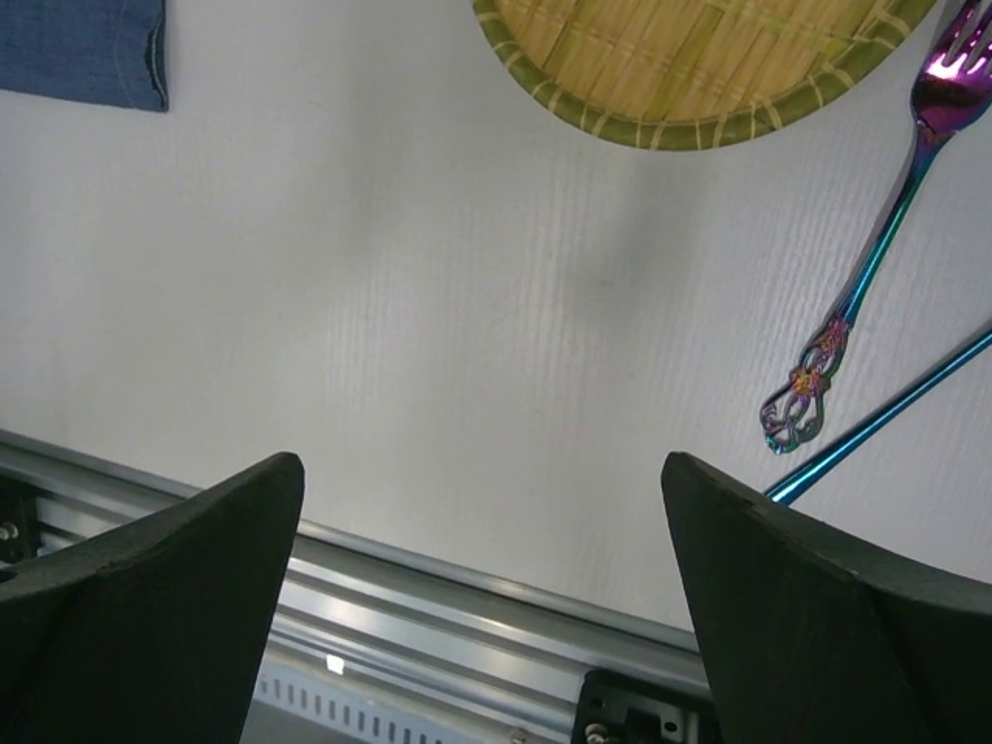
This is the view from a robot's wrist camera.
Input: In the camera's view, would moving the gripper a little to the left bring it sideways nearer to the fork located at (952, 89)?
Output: no
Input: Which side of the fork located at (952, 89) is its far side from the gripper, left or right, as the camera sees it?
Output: right
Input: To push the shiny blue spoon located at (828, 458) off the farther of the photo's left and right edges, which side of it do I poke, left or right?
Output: right
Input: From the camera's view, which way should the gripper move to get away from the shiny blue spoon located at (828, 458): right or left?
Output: left
